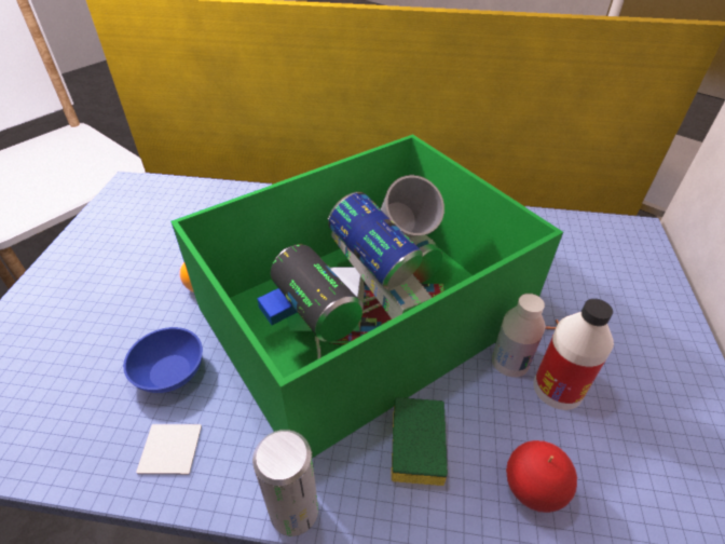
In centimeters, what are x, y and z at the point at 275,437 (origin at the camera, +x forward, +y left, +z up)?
(45.9, 8.1, -15.4)

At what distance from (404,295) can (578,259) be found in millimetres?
374

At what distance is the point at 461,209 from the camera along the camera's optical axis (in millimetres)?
763

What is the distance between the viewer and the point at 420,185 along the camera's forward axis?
707 millimetres

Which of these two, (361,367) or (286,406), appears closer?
(286,406)

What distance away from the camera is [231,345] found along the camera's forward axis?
619mm

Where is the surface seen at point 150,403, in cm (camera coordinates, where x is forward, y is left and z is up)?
(63.4, 27.3, -16.9)

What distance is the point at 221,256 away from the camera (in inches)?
27.85

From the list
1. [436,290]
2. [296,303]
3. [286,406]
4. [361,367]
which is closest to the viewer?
[286,406]

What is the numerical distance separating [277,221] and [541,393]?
433 mm

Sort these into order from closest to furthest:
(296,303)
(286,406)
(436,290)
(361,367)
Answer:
(286,406), (361,367), (296,303), (436,290)

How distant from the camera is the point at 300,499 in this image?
463mm

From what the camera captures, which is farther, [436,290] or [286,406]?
[436,290]

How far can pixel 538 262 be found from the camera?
2.081ft

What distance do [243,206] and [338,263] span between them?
204 mm

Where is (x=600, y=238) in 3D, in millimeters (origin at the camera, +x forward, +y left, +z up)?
(881, -421, 60)

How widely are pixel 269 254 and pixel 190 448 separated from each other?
11.81 inches

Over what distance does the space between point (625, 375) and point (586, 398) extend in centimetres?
7.4

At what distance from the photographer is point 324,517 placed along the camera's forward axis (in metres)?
0.536

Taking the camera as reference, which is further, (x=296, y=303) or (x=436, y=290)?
(x=436, y=290)

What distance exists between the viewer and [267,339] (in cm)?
70.7

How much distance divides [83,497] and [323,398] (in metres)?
0.297

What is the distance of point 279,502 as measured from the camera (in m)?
0.456
